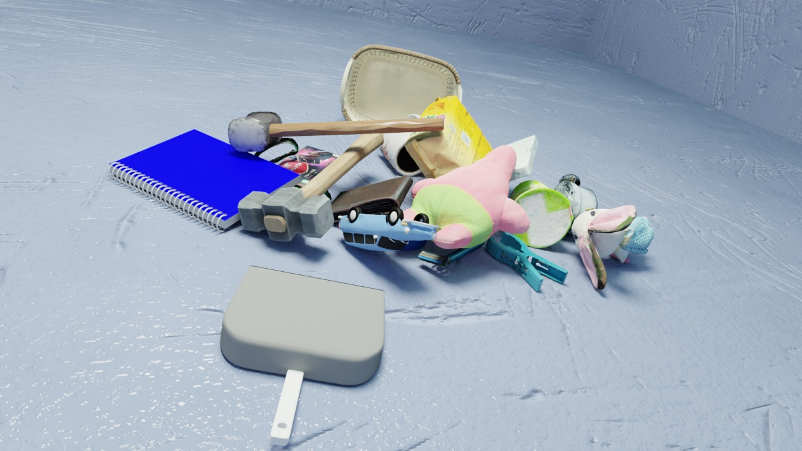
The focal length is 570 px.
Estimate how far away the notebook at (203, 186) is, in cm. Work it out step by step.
Opposite edges: (109, 167), (298, 176)
Real span across the view ~ 27.3 cm
Span in pixels = sqrt((298 - 109)**2 + (176 - 167)**2) = 189 px
Distance from the camera = focal length * real span / span in pixels = 570 * 27.3 / 189 = 82.3 cm
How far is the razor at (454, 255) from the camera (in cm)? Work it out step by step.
Opposite edges: (418, 256), (482, 244)
Real span across the view ~ 9.4 cm
Span in pixels = sqrt((482 - 418)**2 + (256 - 244)**2) = 65 px
Distance from the camera = focal length * real span / span in pixels = 570 * 9.4 / 65 = 82.4 cm
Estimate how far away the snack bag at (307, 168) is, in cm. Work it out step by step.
Opposite edges: (298, 184), (334, 153)
Real span across the view ~ 8.1 cm
Span in pixels = sqrt((334 - 298)**2 + (184 - 153)**2) = 48 px
Distance from the camera = focal length * real span / span in pixels = 570 * 8.1 / 48 = 96.2 cm
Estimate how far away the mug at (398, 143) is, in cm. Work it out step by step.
Opposite edges: (412, 113), (413, 176)
Real span across the view ~ 11.6 cm
Span in pixels = sqrt((413 - 412)**2 + (176 - 113)**2) = 63 px
Distance from the camera = focal length * real span / span in pixels = 570 * 11.6 / 63 = 105.0 cm
